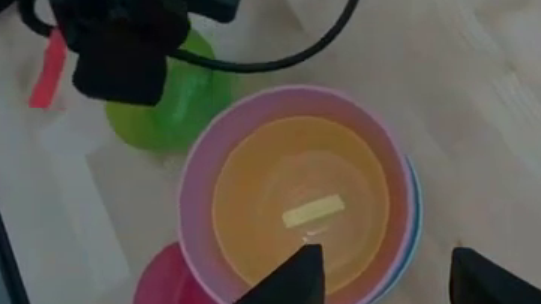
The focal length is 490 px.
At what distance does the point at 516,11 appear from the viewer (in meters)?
0.395

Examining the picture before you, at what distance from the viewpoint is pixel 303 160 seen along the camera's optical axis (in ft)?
1.159

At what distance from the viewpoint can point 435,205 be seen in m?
0.379

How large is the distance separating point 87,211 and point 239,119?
0.250 meters

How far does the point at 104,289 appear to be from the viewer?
0.475 m

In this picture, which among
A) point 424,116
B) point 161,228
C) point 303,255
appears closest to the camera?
point 303,255

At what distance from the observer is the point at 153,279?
16.79 inches

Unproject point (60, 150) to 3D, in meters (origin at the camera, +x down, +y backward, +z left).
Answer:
(0.000, -0.539, 0.216)

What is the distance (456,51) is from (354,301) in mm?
240

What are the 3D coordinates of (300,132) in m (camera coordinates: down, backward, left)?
(-0.013, -0.341, -0.022)

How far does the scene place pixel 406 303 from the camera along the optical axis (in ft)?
1.210

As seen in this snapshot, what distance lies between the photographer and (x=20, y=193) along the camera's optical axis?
0.544 m

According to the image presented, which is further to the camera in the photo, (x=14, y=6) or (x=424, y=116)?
(x=14, y=6)

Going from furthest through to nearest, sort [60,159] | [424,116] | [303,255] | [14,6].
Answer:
[14,6] > [60,159] > [424,116] > [303,255]

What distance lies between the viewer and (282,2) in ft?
1.583

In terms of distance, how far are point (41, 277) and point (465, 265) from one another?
19.87 inches

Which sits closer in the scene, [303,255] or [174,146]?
[303,255]

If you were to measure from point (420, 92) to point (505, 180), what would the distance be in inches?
4.06

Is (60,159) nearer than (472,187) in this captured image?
No

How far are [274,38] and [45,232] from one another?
30.3 centimetres

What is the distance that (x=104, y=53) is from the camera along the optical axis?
0.294 metres

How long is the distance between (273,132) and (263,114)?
0.053 feet

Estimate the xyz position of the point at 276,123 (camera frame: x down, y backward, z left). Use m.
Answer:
(-0.019, -0.338, -0.005)
